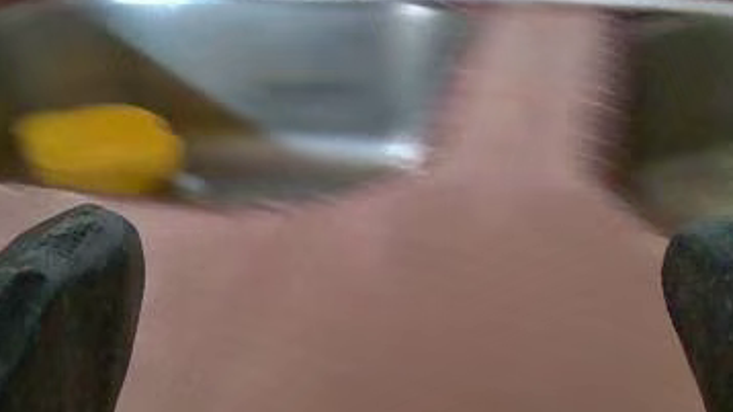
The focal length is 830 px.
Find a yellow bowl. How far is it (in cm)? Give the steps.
Position in the image: (97, 148)
Opposite edges: (19, 149), (183, 149)
Size in the image = 183 − 19 = 164 px
True size ≈ 13.6 cm
Depth = focal length × true size ÷ size in the image = 830 × 13.6 ÷ 164 = 68.8 cm
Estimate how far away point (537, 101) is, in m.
0.41
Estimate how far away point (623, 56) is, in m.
0.48
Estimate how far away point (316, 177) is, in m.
0.67
